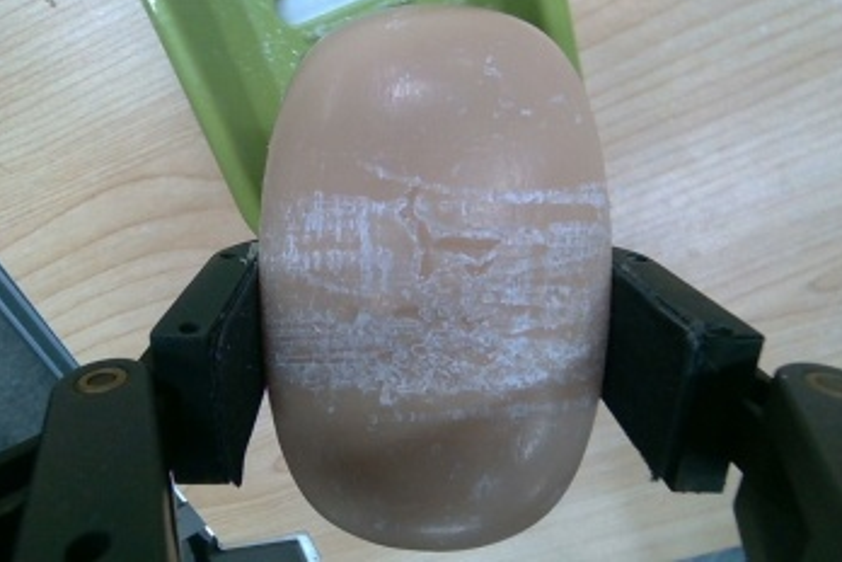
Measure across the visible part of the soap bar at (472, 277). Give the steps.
Actual size ≈ 5.0 cm
Opposite edges: (262, 277), (608, 277)
Size in pixels = 608 - 262 = 346 px
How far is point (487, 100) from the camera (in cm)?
7.1
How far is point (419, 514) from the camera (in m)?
0.079
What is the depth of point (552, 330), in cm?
7.4
